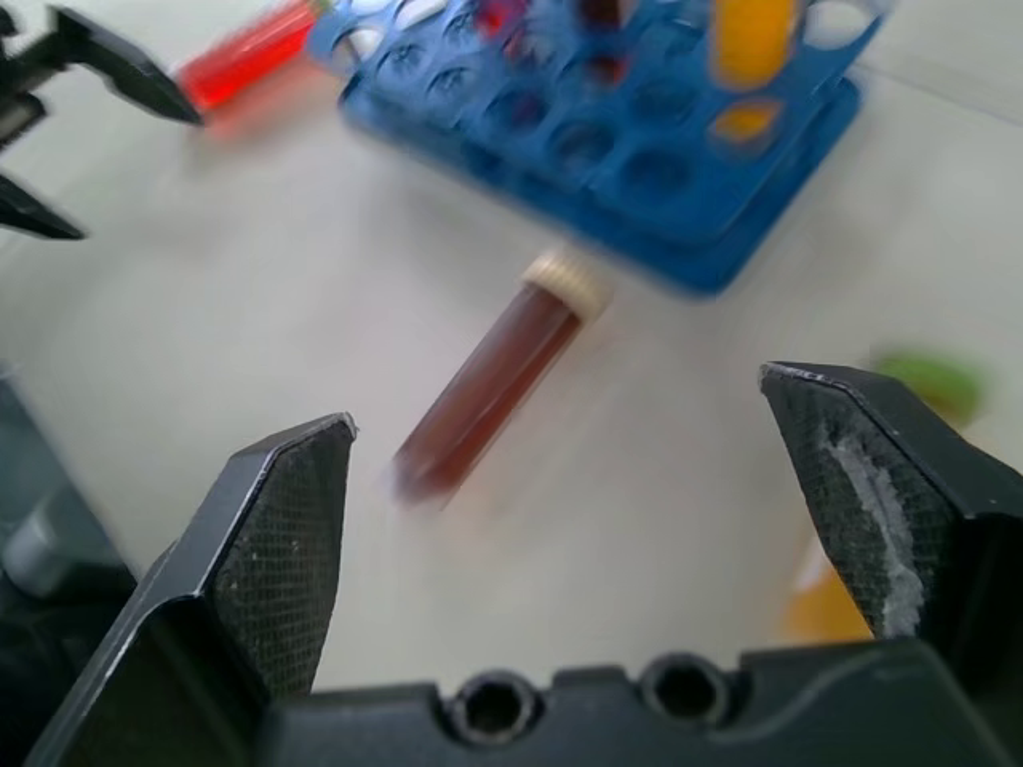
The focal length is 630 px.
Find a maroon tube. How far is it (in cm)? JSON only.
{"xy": [478, 376], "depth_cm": 23.9}
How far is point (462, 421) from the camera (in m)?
0.24
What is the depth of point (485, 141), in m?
0.27
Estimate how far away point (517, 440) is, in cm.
24.4
